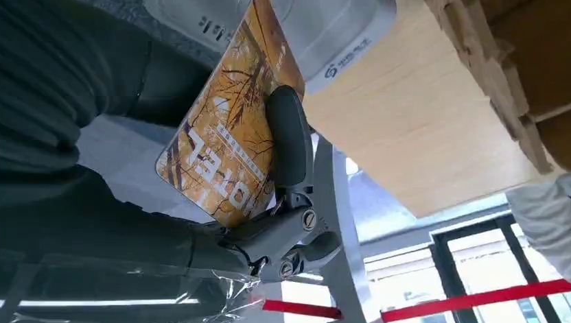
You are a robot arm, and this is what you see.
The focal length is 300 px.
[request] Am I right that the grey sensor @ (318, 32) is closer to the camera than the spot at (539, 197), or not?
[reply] yes
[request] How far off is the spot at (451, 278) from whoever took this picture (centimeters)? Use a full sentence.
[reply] Relative to the camera, the spot at (451, 278) sits at a depth of 358.3 cm.
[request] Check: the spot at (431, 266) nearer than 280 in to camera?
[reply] yes
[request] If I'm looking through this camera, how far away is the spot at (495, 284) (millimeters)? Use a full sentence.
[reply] Relative to the camera, the spot at (495, 284) sits at a depth of 3378 mm.
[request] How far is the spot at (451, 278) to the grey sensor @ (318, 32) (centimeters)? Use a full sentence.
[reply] The vector from the spot at (451, 278) to the grey sensor @ (318, 32) has a length of 424.1 cm.
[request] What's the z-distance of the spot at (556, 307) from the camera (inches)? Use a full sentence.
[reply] The camera is separated from the spot at (556, 307) by 111.9 in.
